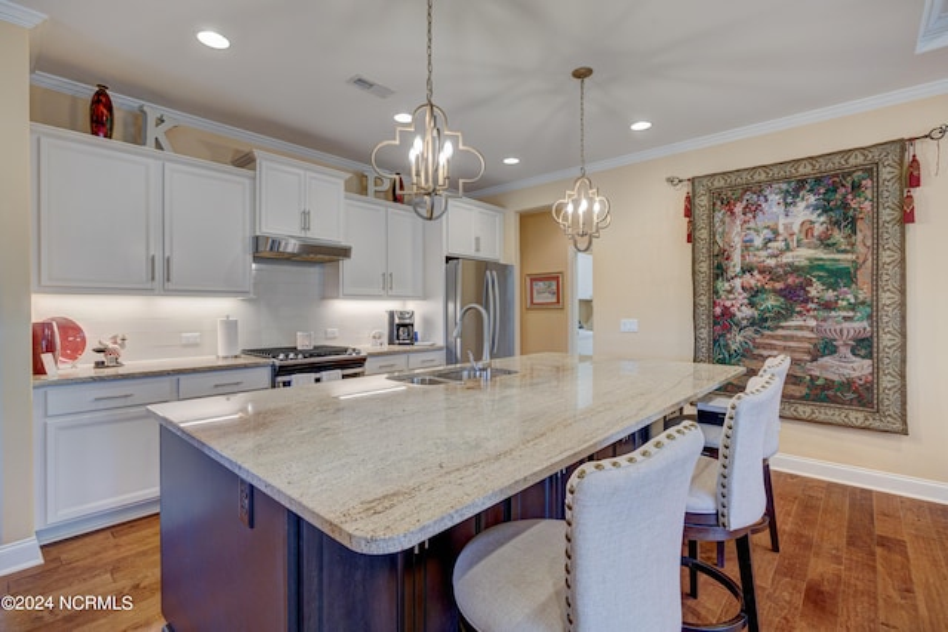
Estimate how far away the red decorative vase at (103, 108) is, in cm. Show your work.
Opposite edges: (102, 84), (101, 137)
Actual size ≈ 32.7 cm
Apparent size = √((102 - 101)² + (137 - 84)²) = 53 px
Focal length ≈ 450 px
Depth = focal length · actual size / apparent size = 450 · 32.7 / 53 = 277.6 cm
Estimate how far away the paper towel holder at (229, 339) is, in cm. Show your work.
Opposite edges: (227, 315), (228, 358)
Actual size ≈ 31.4 cm
Apparent size = √((228 - 227)² + (358 - 315)²) = 43 px
Depth = focal length · actual size / apparent size = 450 · 31.4 / 43 = 328.6 cm
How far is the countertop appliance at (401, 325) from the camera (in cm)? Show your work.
Opposite edges: (401, 310), (401, 345)
Actual size ≈ 35.8 cm
Apparent size = 345 - 310 = 35 px
Depth = focal length · actual size / apparent size = 450 · 35.8 / 35 = 460.3 cm
